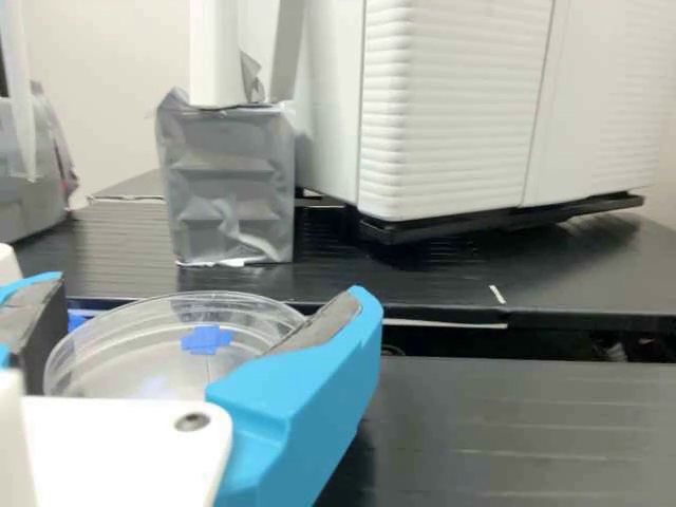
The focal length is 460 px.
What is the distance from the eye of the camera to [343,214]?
1.580ft

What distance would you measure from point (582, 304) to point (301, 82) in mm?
276

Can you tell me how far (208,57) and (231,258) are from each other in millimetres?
140

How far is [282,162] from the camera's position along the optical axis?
1.075 feet

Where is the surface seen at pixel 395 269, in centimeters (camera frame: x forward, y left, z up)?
(33.9, -3.9, -1.2)

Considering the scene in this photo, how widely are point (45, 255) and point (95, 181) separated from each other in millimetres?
764

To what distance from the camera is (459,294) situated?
0.30m

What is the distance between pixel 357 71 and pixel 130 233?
0.838 ft

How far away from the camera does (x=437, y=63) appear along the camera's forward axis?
292mm

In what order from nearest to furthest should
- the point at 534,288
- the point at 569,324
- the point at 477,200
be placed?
the point at 569,324
the point at 534,288
the point at 477,200

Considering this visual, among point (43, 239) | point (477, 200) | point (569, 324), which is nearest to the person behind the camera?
point (569, 324)

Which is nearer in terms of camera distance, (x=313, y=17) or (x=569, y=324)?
(x=569, y=324)

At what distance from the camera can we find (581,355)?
285mm

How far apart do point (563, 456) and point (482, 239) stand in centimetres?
27.1

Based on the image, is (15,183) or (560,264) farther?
(15,183)

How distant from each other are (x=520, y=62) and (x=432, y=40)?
77 millimetres

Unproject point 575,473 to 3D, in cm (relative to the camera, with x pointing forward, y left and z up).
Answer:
(14.4, -7.2, -6.9)

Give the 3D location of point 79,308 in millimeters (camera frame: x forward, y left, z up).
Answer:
(295, 167, -35)

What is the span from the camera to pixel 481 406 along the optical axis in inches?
6.88

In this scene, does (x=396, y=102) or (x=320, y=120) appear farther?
(x=320, y=120)

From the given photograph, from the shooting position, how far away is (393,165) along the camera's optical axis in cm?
30.5

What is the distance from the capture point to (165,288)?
311 millimetres

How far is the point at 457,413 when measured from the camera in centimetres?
17.1
